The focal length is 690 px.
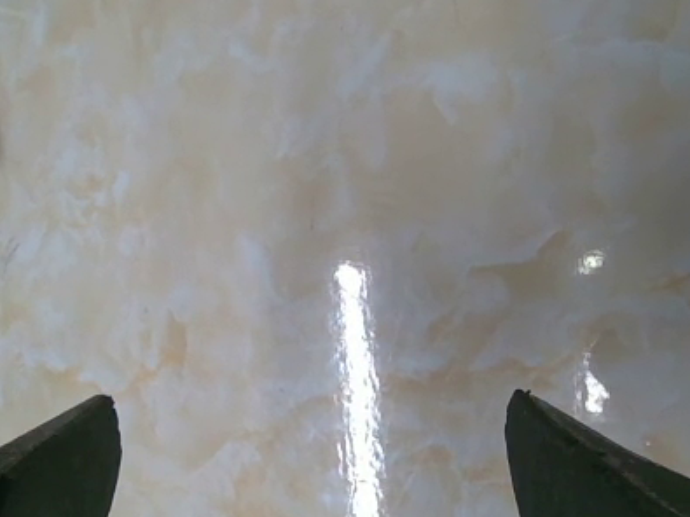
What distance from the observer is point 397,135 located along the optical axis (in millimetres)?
203

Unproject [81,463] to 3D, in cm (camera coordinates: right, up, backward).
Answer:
(-4.7, -3.7, -11.9)

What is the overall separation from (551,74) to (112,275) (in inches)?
7.24

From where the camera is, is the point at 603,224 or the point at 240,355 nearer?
the point at 603,224

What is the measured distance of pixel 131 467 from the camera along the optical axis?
0.911 ft

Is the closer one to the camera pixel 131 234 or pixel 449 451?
pixel 449 451

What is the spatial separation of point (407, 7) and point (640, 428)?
0.130 meters

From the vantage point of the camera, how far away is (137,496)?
0.277m

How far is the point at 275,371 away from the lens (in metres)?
0.232

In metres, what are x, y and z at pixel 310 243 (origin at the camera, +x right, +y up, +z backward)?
(-0.011, 0.005, -0.222)

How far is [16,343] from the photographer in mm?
317

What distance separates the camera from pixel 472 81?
0.622ft

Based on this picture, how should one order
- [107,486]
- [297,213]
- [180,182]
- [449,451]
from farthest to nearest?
[180,182] → [297,213] → [449,451] → [107,486]

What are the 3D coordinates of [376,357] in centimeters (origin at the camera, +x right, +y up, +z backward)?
(1.0, -3.1, -21.0)

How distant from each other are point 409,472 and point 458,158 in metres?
0.095

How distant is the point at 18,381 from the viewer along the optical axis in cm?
31.9

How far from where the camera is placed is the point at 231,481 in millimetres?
247

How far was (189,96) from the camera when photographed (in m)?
0.247

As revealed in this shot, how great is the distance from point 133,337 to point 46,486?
173 mm

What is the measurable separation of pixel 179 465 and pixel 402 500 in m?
0.099

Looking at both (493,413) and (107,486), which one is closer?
(107,486)

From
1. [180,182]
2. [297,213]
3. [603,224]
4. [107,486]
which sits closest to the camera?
[107,486]

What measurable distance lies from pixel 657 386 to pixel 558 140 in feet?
0.218
